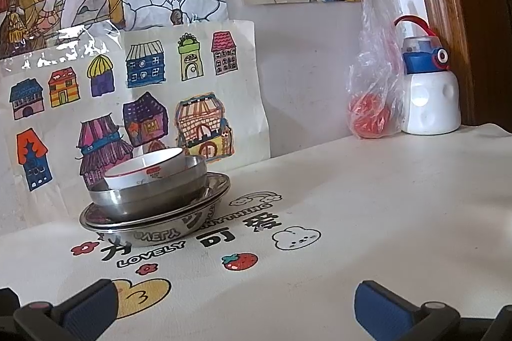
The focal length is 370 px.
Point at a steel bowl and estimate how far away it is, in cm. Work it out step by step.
Pixel: (172, 192)
Edge pixels: (97, 206), (206, 176)
Span in the image = √((206 - 97)² + (206 - 176)²) = 113 px
True span ≈ 11.2 cm
Depth = focal length × true span / span in the image = 370 × 11.2 / 113 = 36.7 cm
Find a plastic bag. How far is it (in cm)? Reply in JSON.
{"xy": [377, 71], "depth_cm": 50.3}
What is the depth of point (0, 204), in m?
0.437
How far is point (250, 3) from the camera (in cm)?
50.4
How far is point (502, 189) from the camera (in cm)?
29.4
